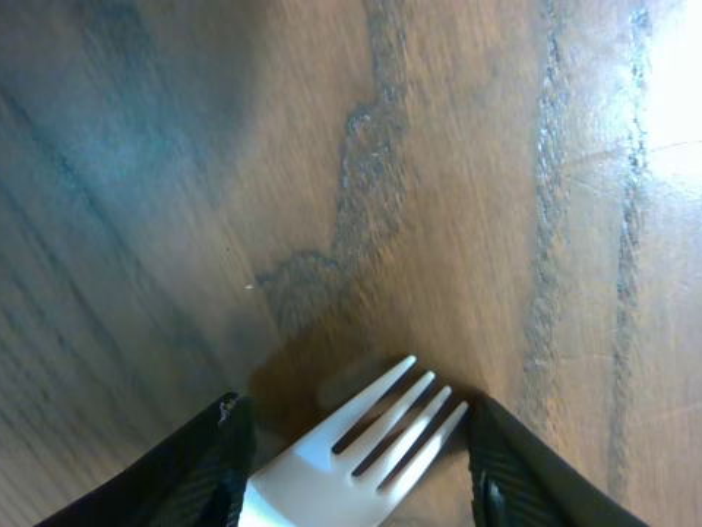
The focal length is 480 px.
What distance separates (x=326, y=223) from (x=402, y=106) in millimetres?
23

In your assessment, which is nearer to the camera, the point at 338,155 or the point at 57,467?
the point at 338,155

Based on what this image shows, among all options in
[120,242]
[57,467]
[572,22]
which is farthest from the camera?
[57,467]

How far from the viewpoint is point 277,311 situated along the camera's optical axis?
90 mm

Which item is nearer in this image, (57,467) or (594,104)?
(594,104)

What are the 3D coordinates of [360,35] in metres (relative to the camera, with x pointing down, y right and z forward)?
(-0.034, 0.001, 0.071)

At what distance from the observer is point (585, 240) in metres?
0.08

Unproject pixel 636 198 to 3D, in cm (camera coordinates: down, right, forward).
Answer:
(-1.1, 4.6, 7.6)

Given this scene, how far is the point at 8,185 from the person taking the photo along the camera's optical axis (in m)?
0.09

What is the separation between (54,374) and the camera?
0.10 m

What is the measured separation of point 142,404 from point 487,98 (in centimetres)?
9.2

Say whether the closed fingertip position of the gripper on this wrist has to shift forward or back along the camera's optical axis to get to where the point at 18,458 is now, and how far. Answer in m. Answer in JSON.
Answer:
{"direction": "forward", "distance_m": 0.018}

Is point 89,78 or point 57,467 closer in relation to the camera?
point 89,78

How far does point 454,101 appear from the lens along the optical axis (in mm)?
73

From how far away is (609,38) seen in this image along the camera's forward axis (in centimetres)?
6.7

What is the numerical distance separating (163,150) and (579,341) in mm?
81

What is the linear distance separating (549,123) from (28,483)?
140 mm

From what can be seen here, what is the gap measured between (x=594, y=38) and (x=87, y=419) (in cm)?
12.2

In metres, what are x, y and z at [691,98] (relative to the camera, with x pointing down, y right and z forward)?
(-0.024, 0.051, 0.069)

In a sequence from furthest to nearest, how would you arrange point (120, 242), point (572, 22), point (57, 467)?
point (57, 467), point (120, 242), point (572, 22)

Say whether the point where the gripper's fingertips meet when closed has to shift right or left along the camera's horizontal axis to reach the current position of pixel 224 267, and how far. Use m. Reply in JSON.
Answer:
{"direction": "left", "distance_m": 0.024}

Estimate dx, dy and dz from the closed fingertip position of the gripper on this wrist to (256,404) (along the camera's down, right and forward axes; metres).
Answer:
(-0.005, -0.020, 0.005)

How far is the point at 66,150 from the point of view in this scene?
0.271ft

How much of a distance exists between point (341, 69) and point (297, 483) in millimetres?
76

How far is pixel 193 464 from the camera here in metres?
0.08

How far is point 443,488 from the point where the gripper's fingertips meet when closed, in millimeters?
26

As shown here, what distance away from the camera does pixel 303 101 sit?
7.5 centimetres
